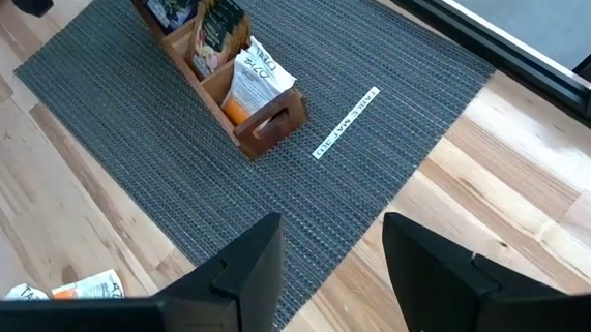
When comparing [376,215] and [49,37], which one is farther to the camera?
[49,37]

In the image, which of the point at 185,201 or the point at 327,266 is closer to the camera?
the point at 327,266

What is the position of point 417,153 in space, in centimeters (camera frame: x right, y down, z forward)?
(12.2, -1.2, 33.3)

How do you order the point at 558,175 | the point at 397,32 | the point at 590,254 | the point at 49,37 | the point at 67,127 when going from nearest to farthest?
the point at 590,254 → the point at 558,175 → the point at 397,32 → the point at 67,127 → the point at 49,37

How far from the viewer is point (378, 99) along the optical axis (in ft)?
1.18

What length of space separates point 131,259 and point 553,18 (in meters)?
1.34

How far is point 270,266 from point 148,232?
31.3 cm

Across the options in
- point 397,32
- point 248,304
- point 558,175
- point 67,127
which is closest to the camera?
point 248,304

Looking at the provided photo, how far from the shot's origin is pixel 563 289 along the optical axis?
0.906 ft

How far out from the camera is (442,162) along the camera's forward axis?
1.070ft

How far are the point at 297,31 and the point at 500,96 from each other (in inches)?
9.27

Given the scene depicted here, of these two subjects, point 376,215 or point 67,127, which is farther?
point 67,127

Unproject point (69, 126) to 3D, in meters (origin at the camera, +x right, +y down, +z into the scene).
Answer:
(-0.277, -0.048, 0.416)

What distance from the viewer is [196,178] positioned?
36.6 centimetres

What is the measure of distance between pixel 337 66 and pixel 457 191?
18.5 centimetres

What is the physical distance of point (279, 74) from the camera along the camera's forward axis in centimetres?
32.4

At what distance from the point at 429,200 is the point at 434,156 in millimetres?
45

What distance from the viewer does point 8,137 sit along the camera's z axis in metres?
0.43

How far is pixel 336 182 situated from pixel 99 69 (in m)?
0.34

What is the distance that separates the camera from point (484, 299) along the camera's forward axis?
0.06m

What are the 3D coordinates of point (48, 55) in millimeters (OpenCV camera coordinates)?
(-334, -150, 459)

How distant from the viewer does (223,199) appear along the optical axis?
0.35 meters

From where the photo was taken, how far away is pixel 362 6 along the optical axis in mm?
398
